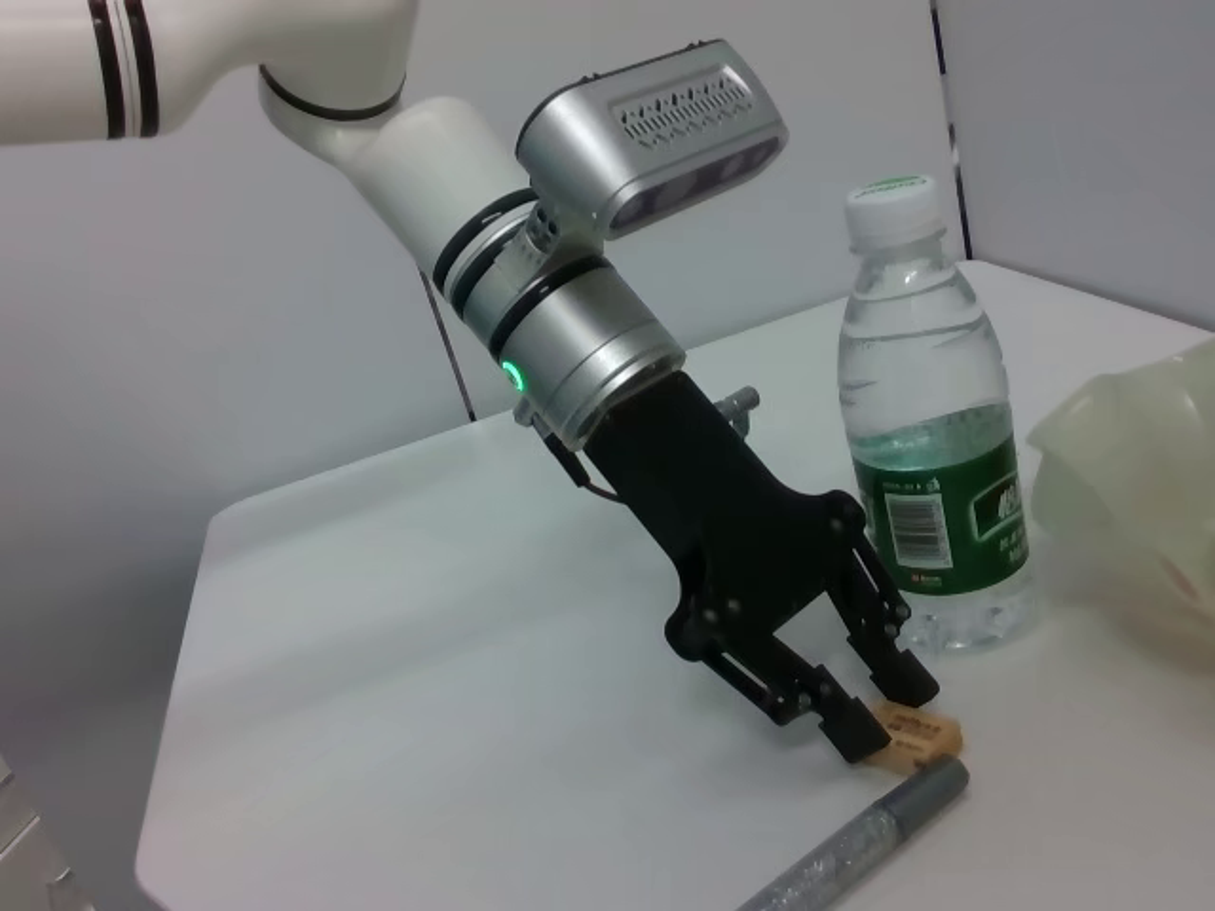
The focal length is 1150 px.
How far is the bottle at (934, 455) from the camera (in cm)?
43.6
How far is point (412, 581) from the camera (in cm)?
62.9
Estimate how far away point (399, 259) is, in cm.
80.9
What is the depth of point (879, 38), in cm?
83.1
